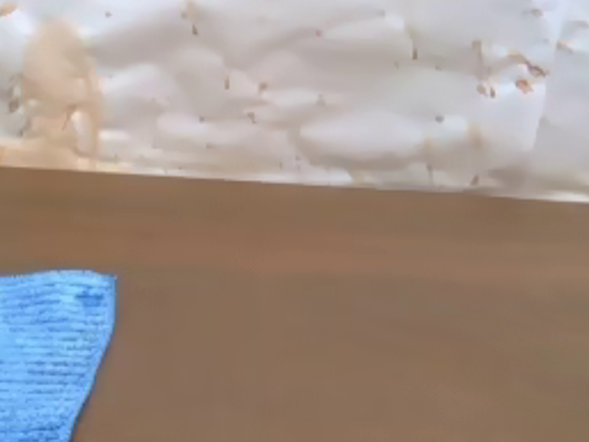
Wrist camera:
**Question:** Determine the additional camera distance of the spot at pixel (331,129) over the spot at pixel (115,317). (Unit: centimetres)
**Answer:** 18.9

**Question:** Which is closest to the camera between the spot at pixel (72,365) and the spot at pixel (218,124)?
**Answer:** spot at pixel (72,365)

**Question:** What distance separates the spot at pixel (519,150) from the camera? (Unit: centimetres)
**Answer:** 63.3

